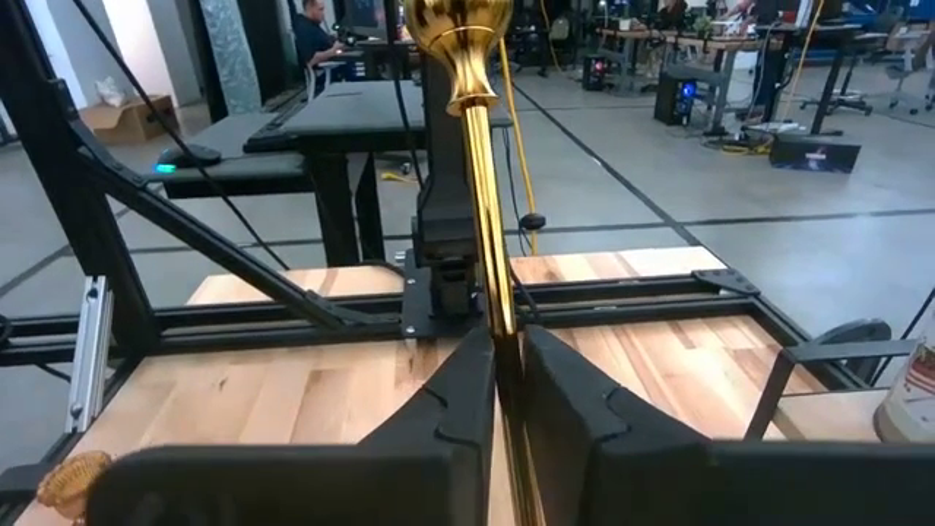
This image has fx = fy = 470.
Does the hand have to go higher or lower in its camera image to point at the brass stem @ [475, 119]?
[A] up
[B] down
[A]
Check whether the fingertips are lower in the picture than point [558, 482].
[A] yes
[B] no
[B]
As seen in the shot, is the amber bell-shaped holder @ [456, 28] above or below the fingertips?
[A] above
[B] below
[A]
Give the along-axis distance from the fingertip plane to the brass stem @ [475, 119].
17 mm.
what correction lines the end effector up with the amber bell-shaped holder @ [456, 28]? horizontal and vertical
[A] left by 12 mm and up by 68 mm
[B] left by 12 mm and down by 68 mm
[A]
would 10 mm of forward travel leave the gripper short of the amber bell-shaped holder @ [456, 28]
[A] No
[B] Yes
[B]
